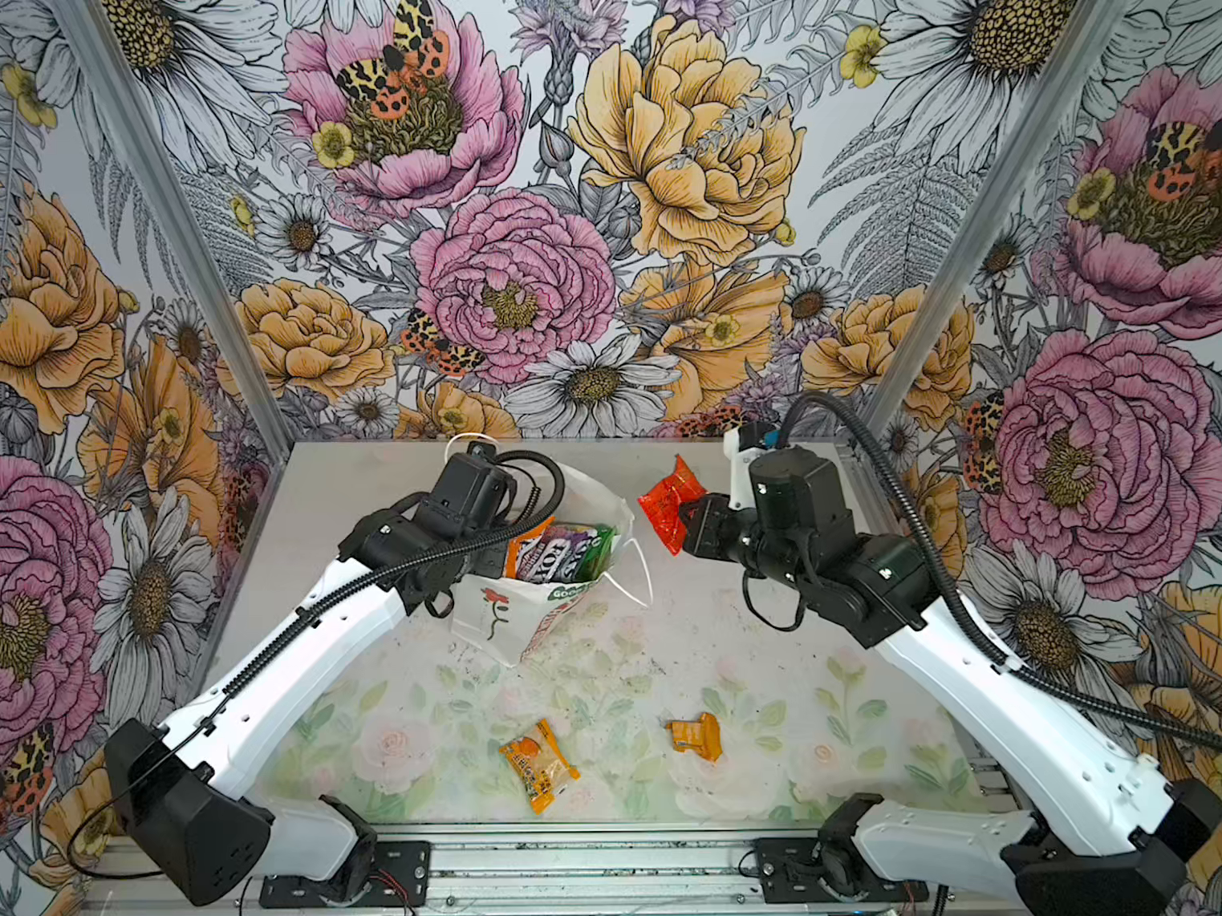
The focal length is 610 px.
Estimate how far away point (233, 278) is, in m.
0.982
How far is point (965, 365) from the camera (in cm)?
98.6
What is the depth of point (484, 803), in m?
0.810
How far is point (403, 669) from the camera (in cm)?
92.7
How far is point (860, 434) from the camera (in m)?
0.449
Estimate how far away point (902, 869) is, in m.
0.608
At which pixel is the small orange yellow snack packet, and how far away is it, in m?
(543, 769), 0.816 m
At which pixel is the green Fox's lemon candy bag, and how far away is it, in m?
(595, 557), 0.834 m
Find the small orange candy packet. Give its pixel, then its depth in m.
(701, 735), 0.854 m
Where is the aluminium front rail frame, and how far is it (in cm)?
(477, 868), 77.1 cm
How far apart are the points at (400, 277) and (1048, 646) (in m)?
1.092
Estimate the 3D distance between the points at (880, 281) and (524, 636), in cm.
82.2
